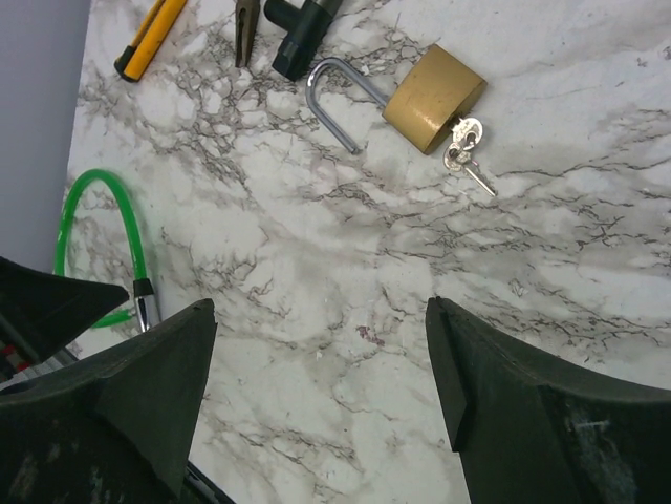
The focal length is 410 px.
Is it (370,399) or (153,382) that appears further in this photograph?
(370,399)

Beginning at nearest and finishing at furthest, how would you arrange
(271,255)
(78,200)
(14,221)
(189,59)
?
(271,255), (189,59), (78,200), (14,221)

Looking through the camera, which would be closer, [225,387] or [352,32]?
[352,32]

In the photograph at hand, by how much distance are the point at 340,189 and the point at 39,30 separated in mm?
535

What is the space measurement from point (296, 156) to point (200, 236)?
139mm

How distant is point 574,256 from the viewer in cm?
23.3

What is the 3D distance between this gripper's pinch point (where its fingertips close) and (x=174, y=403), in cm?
5.9

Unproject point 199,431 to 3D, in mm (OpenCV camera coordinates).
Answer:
(-141, 178, 414)

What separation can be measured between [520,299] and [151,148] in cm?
41.3

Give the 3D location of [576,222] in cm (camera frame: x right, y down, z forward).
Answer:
(13.5, -1.9, 23.2)

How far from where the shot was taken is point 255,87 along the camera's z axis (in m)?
0.373

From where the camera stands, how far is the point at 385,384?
0.299 m

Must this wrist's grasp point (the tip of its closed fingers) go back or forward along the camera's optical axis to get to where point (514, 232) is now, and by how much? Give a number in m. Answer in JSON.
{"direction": "forward", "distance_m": 0.102}

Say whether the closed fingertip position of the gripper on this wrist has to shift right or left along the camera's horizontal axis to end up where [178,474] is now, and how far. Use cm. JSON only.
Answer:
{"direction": "left", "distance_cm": 3.9}

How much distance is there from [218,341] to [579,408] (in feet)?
1.241

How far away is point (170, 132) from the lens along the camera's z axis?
443 mm

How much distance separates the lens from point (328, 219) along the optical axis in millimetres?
327

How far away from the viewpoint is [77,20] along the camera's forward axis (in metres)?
0.583

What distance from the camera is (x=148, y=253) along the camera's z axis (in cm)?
46.5

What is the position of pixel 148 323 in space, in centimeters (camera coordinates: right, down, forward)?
(-20.4, 7.4, 43.8)

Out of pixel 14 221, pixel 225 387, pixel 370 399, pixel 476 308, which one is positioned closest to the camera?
pixel 476 308

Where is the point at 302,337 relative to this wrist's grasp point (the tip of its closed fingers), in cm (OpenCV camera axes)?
(-2.4, 4.9, 19.2)

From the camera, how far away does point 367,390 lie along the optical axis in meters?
0.306

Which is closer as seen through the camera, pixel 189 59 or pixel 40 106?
pixel 189 59

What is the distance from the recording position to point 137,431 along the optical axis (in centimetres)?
9.1

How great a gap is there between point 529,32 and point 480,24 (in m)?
0.032

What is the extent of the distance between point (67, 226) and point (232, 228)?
329mm
